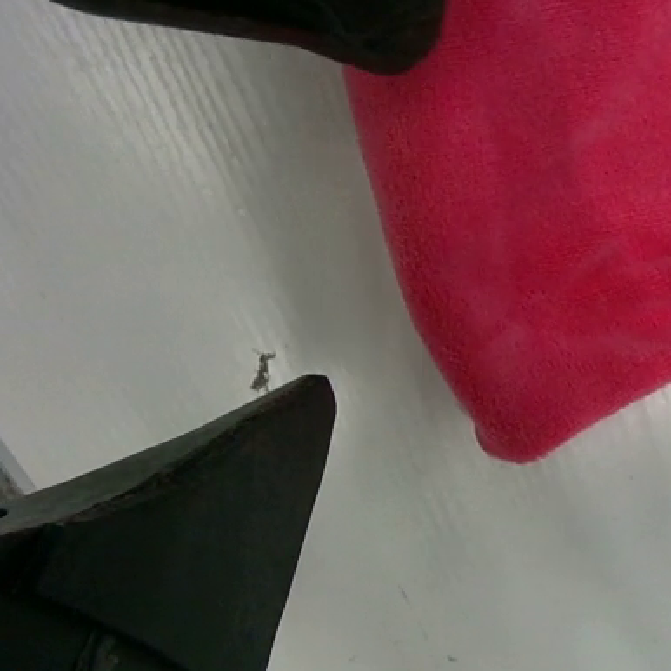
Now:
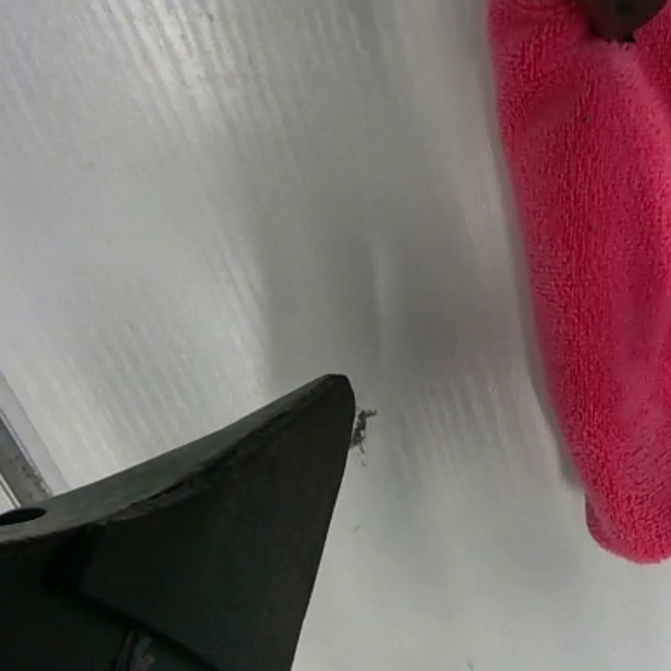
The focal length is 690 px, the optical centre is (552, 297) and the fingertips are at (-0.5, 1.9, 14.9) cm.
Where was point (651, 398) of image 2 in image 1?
[507, 315]
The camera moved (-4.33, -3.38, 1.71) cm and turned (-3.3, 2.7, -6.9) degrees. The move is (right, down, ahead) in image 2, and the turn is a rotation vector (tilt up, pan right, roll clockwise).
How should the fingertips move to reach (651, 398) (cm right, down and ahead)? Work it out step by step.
Match in image 1: (507, 315)
Lens distortion: small
Corrected for the turn = (507, 315) rotated by (3.3, -2.7, 6.9) degrees = (475, 268)
Disparity in x = 475 − 651 = -176 px
Pixels from centre = 475 − 552 = -77 px
Depth = (focal length × move right − pixels from centre × move ahead) ÷ disparity = (690 × (-4.33) − (-77) × 1.71) ÷ (-176) = (-2987.7 − (-131.67)) ÷ (-176) = -2856.03 ÷ (-176) = 16.2 cm
Right of the camera = (x − centre x) × depth ÷ focal length = (651 − 552) × 16.2 ÷ 690 = 2.3 cm
Down from the camera = (y − centre y) × depth ÷ focal length = (398 − 297) × 16.2 ÷ 690 = 2.4 cm
From the fingertips = (right, down, depth) − fingertips = (2.3, 2.4, 16.2) − (-0.5, 1.9, 14.9) = (2.8, 0.5, 1.3) cm
Between the fingers? maybe
